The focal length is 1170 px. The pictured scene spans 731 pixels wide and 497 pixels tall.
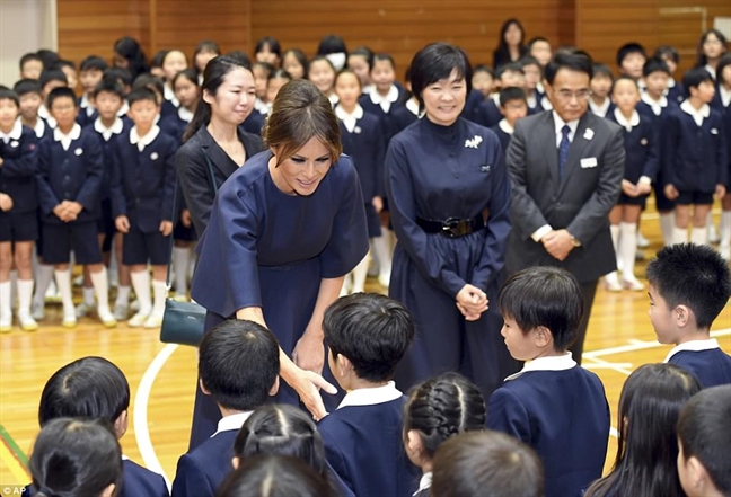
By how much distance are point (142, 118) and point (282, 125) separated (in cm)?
455

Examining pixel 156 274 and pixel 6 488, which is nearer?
pixel 6 488

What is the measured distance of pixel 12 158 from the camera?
768 cm

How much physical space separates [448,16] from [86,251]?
7706 millimetres

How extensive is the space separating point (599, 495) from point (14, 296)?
6178 mm

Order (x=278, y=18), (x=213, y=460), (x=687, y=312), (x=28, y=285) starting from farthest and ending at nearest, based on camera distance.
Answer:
(x=278, y=18), (x=28, y=285), (x=687, y=312), (x=213, y=460)

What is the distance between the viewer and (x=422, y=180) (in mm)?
4832

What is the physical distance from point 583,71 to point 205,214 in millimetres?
2029

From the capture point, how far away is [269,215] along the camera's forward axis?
3816 mm

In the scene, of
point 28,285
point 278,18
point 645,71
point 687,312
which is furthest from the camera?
point 278,18

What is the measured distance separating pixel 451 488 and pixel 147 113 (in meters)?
6.15

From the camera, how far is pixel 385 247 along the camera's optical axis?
926 centimetres

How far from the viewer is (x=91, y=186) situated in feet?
25.7

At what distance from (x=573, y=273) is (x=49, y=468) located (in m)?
3.50

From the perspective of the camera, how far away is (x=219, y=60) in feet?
15.1

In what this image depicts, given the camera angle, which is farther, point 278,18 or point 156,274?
point 278,18

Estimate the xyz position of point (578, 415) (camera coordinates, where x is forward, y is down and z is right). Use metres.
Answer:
(3.38, 0.48, 0.61)

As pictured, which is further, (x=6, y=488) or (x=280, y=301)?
(x=6, y=488)

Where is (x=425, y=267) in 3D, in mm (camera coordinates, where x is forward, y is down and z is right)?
(4789, 79, 247)

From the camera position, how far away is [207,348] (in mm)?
3109

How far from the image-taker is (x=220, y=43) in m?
13.2

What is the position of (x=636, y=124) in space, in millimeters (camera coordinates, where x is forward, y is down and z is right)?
(9188, -976, 2133)

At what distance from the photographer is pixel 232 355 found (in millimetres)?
3076
